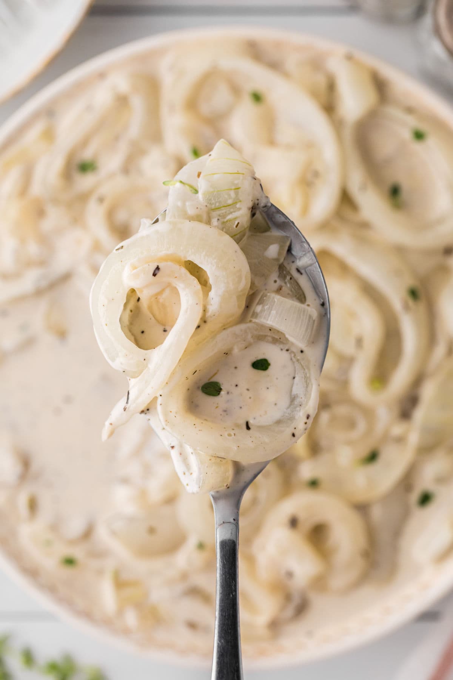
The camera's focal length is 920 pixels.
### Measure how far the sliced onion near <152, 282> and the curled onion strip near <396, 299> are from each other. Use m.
0.139

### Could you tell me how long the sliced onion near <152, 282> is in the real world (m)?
0.056

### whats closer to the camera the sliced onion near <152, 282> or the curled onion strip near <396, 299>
sliced onion

